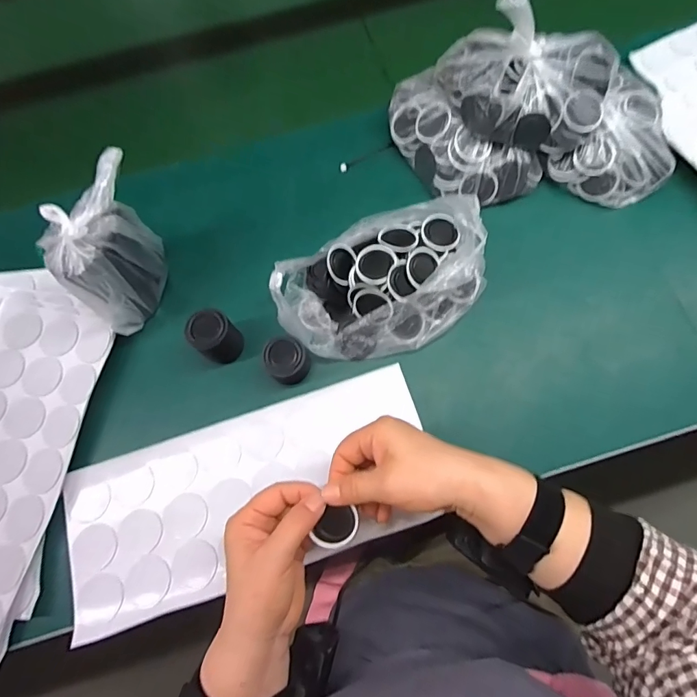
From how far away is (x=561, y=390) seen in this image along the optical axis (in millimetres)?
410

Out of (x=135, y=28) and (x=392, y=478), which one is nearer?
(x=392, y=478)

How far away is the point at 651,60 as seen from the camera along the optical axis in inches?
19.72

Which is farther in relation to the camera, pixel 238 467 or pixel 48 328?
pixel 48 328

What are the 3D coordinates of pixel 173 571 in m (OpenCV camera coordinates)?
(-0.151, 0.193, 0.390)

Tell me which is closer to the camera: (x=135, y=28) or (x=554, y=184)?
(x=554, y=184)

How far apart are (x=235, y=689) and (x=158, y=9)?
152.2 cm

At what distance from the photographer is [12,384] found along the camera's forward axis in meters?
0.441

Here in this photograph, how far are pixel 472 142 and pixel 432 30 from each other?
0.254 meters

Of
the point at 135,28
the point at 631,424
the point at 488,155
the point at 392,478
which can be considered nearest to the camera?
the point at 392,478

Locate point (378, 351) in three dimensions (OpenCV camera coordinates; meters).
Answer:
(0.030, 0.002, 0.425)

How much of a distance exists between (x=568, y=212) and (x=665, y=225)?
9.8 centimetres

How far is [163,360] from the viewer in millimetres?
435

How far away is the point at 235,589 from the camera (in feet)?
1.019

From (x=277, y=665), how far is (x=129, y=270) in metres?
0.340

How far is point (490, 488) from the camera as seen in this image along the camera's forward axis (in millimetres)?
298

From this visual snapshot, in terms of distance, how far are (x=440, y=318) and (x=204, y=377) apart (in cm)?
23.8

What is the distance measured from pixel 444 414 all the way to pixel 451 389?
0.025m

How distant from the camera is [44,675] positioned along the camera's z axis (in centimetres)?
93.7

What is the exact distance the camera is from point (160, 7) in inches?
46.63

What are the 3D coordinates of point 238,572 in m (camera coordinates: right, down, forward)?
(-0.075, 0.155, 0.311)

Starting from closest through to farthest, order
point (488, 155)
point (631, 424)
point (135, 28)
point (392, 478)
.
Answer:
point (392, 478)
point (631, 424)
point (488, 155)
point (135, 28)

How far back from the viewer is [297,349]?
39.5 centimetres
